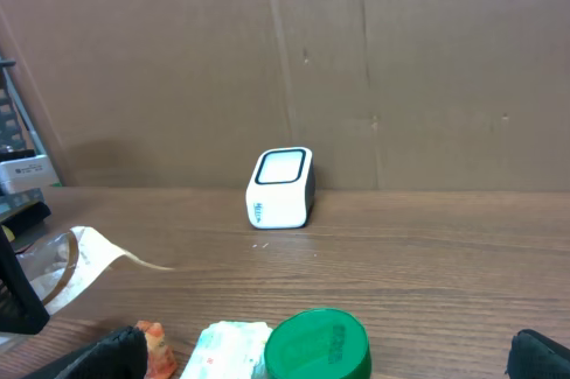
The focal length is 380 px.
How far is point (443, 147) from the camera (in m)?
0.587
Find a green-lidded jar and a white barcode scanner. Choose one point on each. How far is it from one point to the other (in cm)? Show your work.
Green-lidded jar: pixel (318, 356), depth ≈ 22.7 cm
White barcode scanner: pixel (279, 197), depth ≈ 54.3 cm
Offset in the image plane ≈ 12.2 cm
Depth offset = 54.3 − 22.7 = 31.6 cm
Distance = √(offset in the image plane² + depth offset²) = √(12.2² + 31.6²) = 33.9 cm
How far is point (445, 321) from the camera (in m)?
0.353
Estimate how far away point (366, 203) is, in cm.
61.0
